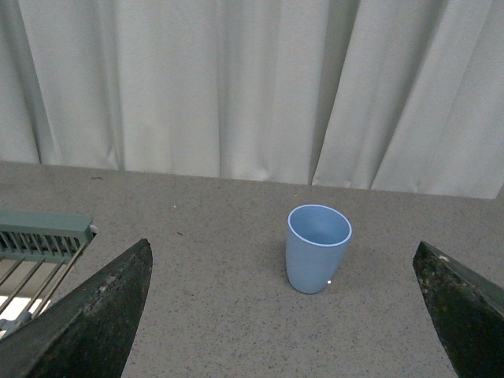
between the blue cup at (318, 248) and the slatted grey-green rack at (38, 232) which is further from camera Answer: The slatted grey-green rack is the farther one.
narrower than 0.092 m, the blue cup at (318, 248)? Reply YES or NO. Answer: YES
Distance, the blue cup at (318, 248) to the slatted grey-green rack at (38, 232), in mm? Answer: My estimate is 421 mm.
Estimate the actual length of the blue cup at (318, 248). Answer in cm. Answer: Around 11.7 cm, longest side.
